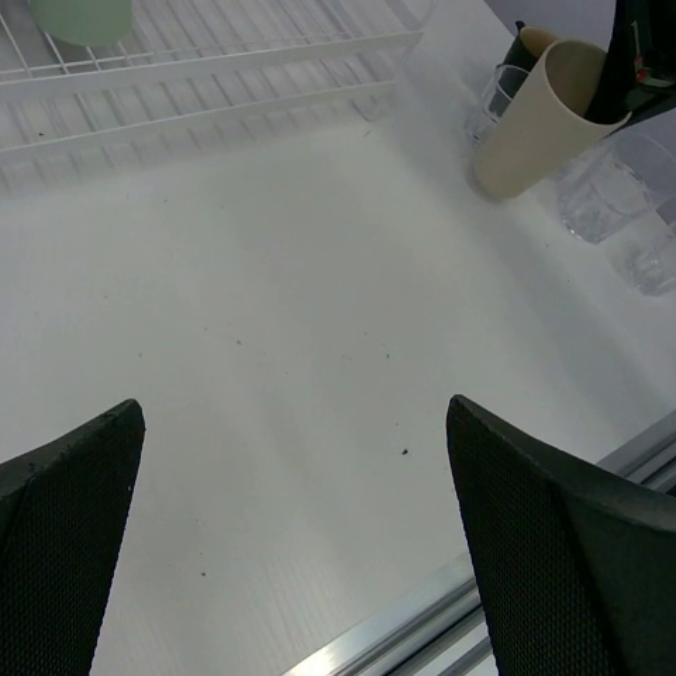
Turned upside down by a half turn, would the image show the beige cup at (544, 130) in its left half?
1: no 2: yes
2
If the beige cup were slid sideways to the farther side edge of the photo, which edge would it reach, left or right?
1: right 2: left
2
